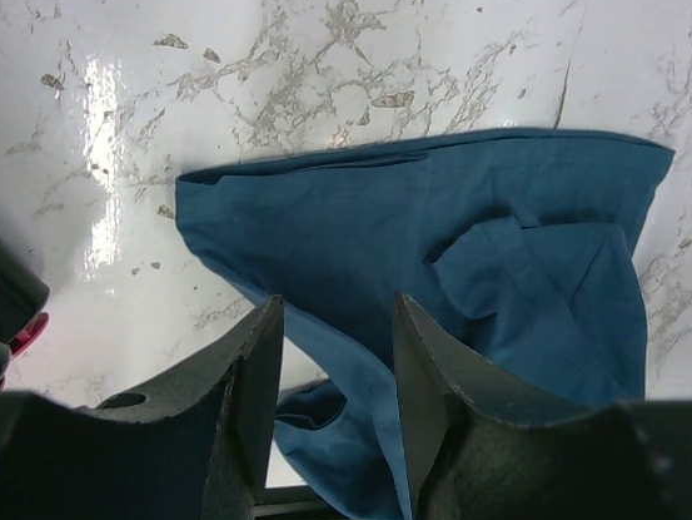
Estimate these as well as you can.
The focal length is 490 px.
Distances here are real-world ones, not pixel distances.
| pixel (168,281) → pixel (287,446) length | 14.4 cm |
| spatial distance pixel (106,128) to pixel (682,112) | 38.1 cm |
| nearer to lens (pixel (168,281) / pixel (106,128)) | pixel (106,128) |
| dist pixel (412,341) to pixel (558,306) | 24.4 cm |
